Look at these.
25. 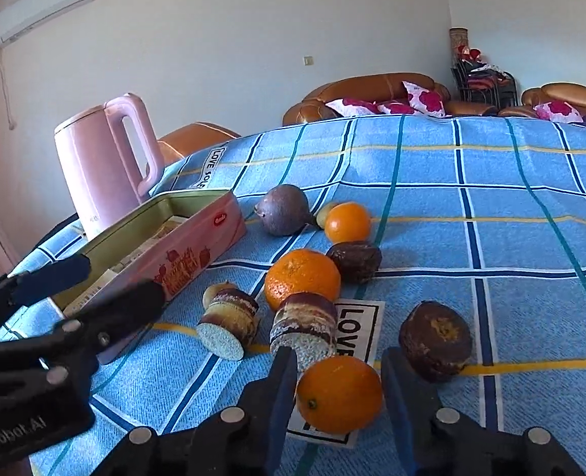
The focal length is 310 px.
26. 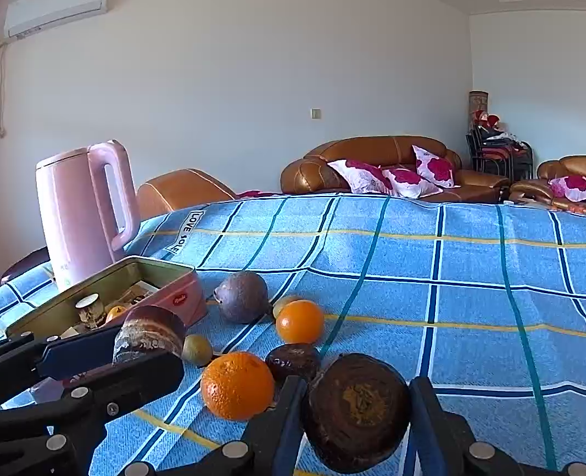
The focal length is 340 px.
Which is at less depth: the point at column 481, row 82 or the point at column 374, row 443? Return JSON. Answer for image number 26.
{"result": "point at column 374, row 443"}
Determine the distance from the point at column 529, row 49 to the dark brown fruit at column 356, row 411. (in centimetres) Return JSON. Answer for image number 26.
{"result_cm": 473.5}
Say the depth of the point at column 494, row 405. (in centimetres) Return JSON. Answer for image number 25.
{"result_cm": 10.2}
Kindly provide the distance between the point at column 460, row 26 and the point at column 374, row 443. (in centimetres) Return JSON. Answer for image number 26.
{"result_cm": 499.6}
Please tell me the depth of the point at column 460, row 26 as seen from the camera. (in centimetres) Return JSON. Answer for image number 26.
{"result_cm": 349.4}
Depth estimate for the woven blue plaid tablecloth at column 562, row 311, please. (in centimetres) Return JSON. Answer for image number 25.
{"result_cm": 12.7}
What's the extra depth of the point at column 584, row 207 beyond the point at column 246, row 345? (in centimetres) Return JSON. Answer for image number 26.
{"result_cm": 180.1}
